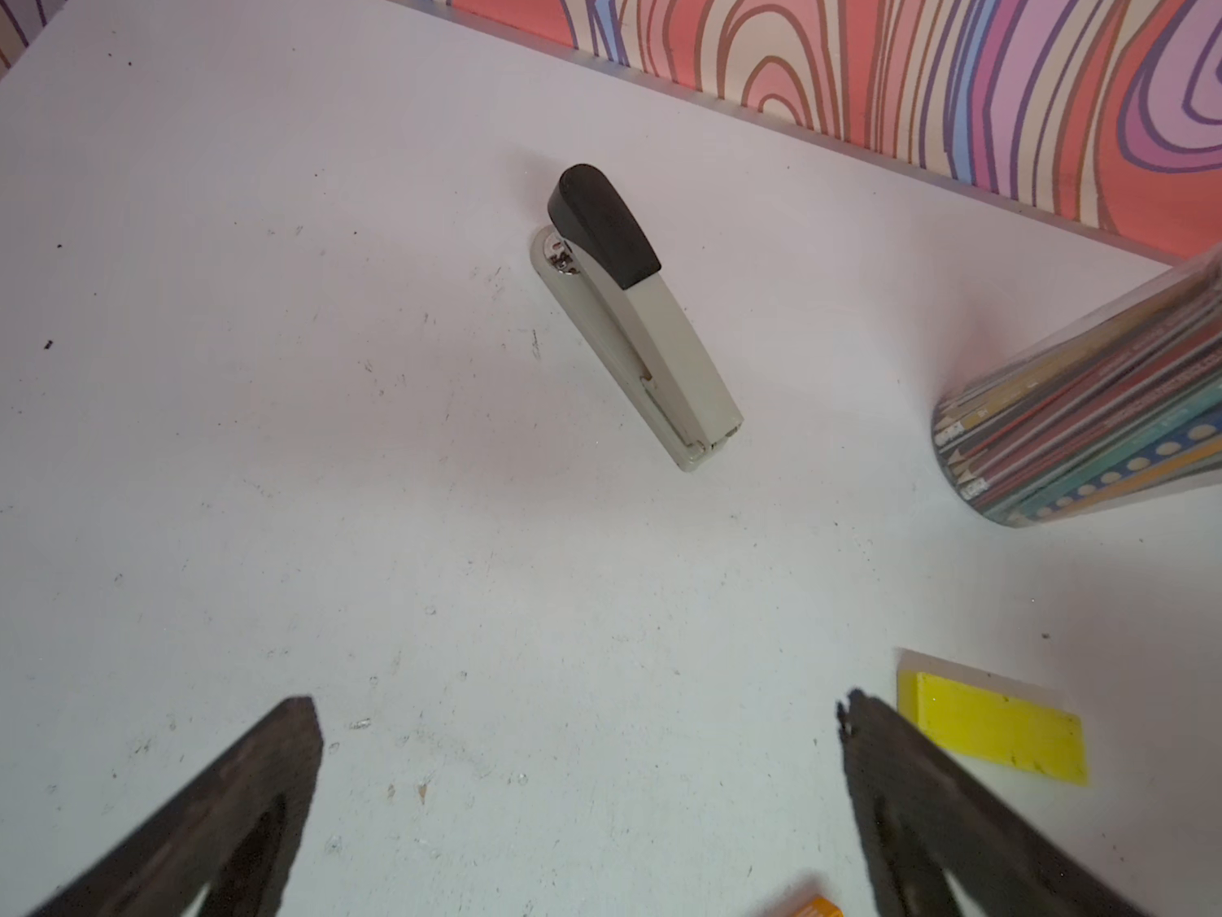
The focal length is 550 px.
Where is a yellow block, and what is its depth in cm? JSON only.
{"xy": [988, 725], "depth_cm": 25.1}
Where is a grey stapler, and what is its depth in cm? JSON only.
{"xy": [591, 254], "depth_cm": 26.0}
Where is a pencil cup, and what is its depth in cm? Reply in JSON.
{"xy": [1199, 379], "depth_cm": 20.6}
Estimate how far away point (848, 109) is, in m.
0.402
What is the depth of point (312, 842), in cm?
20.2
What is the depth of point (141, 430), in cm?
24.0
